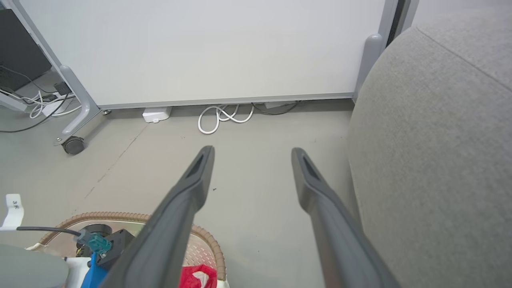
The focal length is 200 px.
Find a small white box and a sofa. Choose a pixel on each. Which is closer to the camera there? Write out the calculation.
Small white box: at (156, 115), depth ≈ 73.9 cm
Sofa: at (440, 159), depth ≈ 13.7 cm
Compare the depths: 13.7 < 73.9
Closer to the camera: sofa
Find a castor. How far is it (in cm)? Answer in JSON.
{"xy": [73, 145], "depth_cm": 64.7}
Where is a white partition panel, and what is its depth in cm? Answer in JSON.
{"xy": [200, 48], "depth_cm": 54.6}
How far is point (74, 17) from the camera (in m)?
0.518
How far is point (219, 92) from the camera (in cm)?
64.0
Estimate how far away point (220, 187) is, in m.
0.493
